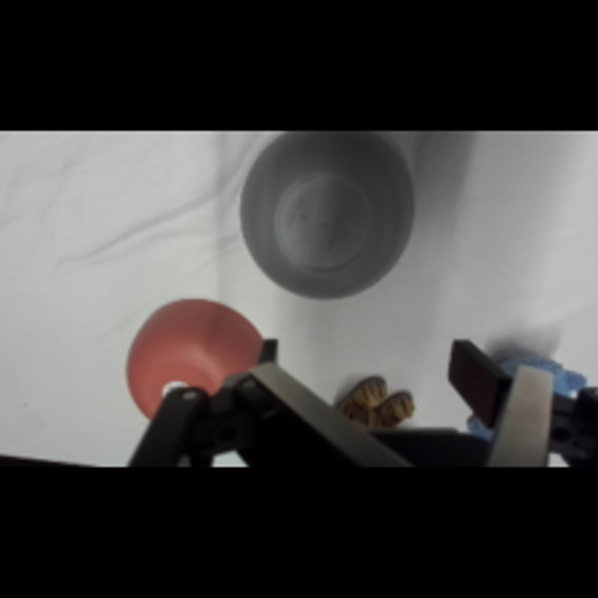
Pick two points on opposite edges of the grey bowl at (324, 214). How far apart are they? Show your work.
True size ≈ 15.8 cm
Edges: (241, 214), (412, 214)
Size in pixels = 412 − 241 = 171 px
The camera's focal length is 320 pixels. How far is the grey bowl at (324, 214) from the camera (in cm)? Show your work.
Depth = focal length × true size ÷ size in pixels = 320 × 15.8 ÷ 171 = 29.6 cm
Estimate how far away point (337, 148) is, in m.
0.268
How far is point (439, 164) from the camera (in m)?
0.311
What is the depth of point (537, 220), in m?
0.322
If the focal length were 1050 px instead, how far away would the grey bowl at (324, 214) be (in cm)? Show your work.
Depth = focal length × true size ÷ size in pixels = 1050 × 15.8 ÷ 171 = 97.0 cm
